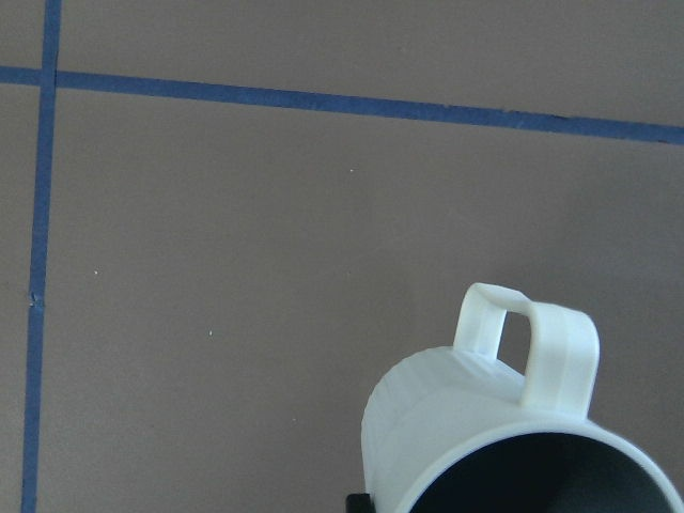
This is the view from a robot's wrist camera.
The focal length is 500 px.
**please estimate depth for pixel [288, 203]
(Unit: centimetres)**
25.7 cm from the camera.

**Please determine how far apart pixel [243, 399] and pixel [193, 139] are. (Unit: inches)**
Approximately 5.5 in.

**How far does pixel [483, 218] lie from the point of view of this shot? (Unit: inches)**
It's 10.0 in away.

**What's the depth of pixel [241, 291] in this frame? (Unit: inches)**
10.3 in, roughly.

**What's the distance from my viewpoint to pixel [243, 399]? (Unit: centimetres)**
Pixel [243, 399] sits about 26.5 cm away.

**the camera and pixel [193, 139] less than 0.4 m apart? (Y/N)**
Y

